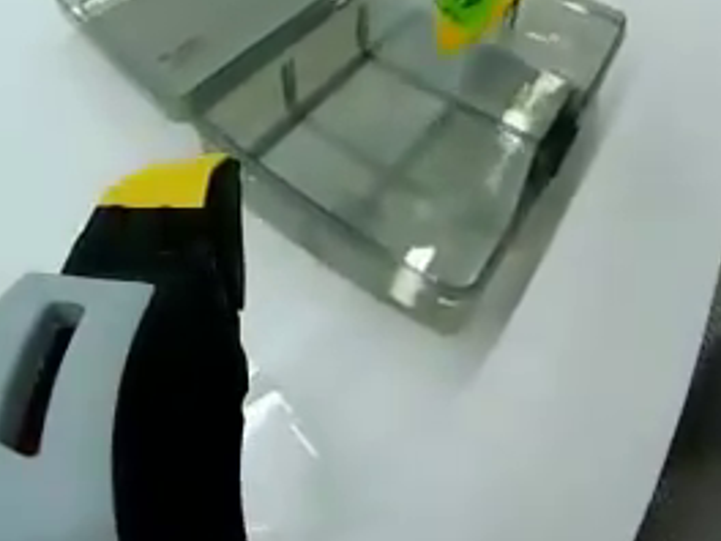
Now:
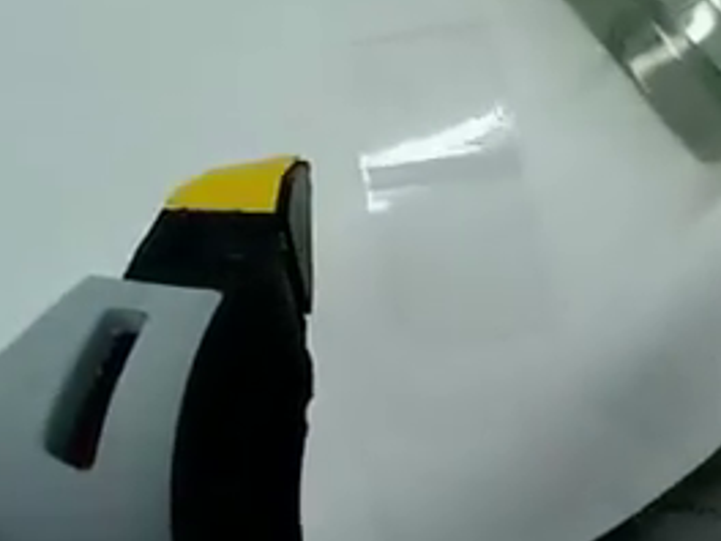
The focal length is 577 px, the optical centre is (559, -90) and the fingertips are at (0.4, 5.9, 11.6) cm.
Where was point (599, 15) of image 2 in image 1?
[289, 226]
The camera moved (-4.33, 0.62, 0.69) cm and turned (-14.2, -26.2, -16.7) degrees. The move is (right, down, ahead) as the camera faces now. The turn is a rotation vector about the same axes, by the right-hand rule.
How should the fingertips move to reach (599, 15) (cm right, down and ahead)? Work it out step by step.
In image 1: (289, 226)
Lens distortion: too large to triangulate
Depth by eye ≈ 20.2 cm
Right of the camera = (x - centre x) * depth / focal length = (599 - 559) * 20.2 / 577 = 1.4 cm
Down from the camera = (y - centre y) * depth / focal length = (15 - (-90)) * 20.2 / 577 = 3.7 cm
Offset = (right, down, depth) - fingertips = (1.4, 3.7, 20.2) - (0.4, 5.9, 11.6) = (1.0, -2.2, 8.6) cm
Between the fingers? no
